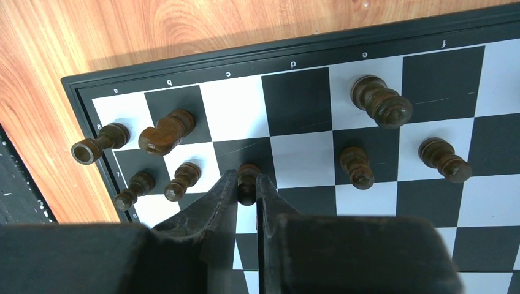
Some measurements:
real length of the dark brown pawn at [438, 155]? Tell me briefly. Maybe 1.1 in.
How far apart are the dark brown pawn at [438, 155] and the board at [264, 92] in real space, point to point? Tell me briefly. Straight line: 3.7 in.
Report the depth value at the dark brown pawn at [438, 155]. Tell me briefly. Approximately 5.2 in.
